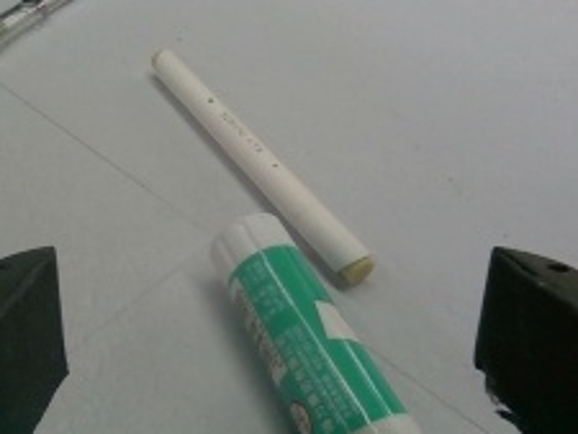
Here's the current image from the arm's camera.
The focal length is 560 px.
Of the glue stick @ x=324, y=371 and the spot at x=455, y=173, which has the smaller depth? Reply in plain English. Looks like the glue stick @ x=324, y=371.
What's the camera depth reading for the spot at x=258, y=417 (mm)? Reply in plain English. 153 millimeters.
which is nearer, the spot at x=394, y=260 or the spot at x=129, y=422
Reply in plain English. The spot at x=129, y=422 is the nearer one.
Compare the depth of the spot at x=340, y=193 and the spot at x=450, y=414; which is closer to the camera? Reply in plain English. It looks like the spot at x=450, y=414 is nearer.
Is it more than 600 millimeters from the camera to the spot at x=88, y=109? no
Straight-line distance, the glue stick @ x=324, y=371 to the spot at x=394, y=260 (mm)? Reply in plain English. About 70 millimeters apart.
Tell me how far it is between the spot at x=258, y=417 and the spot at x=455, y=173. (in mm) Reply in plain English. The distance is about 133 millimeters.
